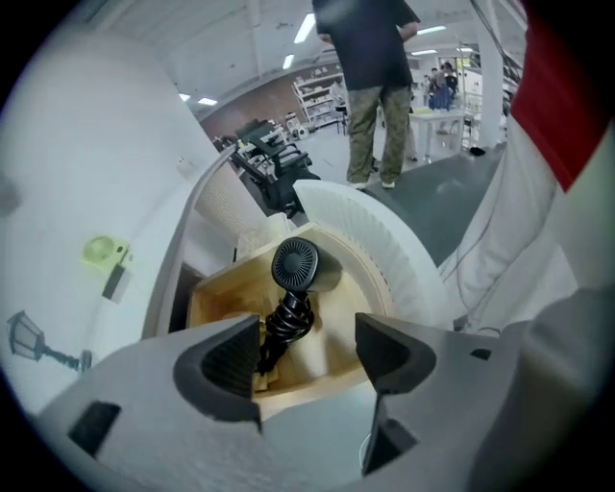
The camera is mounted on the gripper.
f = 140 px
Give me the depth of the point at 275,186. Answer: The camera is 55.7 inches from the point at 275,186.
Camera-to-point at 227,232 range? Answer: Close to 28.3 inches.
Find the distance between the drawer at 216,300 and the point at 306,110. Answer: Looks like 267.1 inches.
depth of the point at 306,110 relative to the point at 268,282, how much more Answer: Roughly 161.7 inches.
